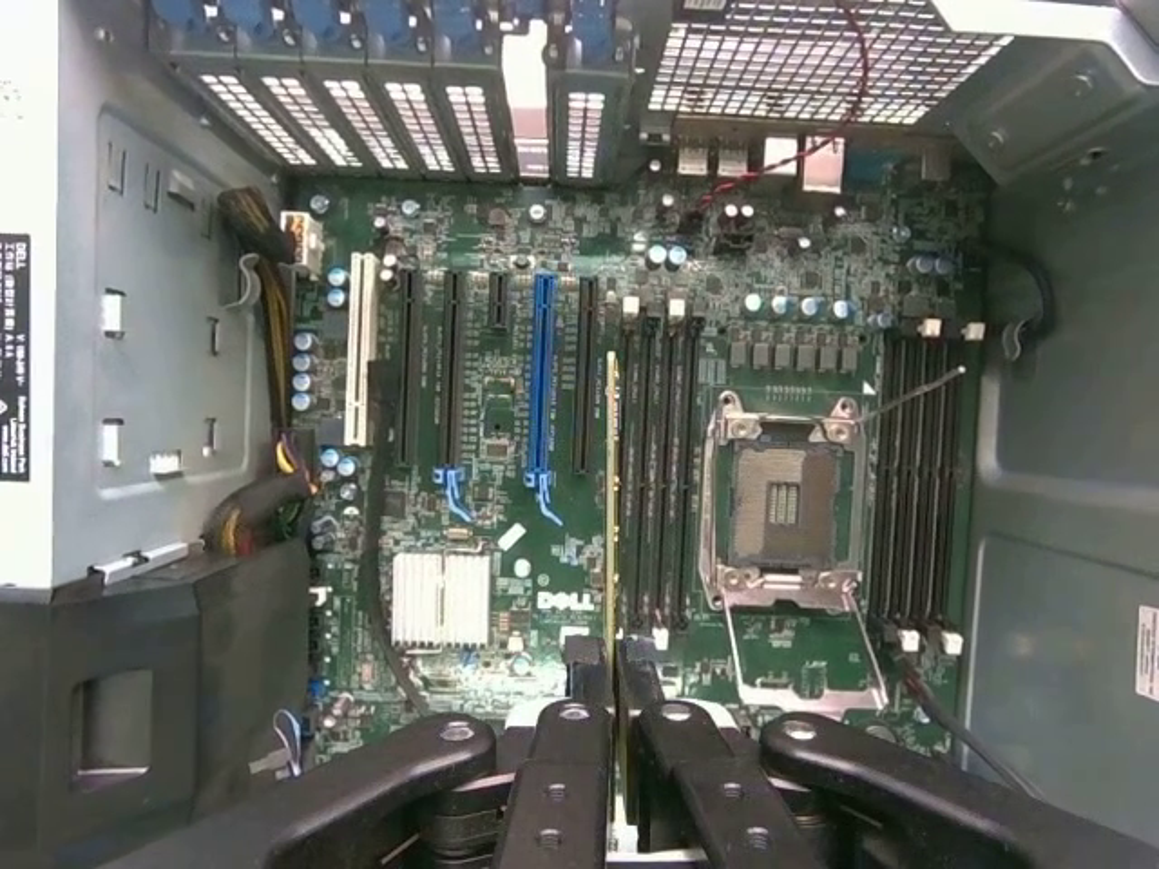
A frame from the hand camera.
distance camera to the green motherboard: 33 cm.
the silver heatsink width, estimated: 4 cm.
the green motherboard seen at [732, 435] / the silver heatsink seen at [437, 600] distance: 16 cm.
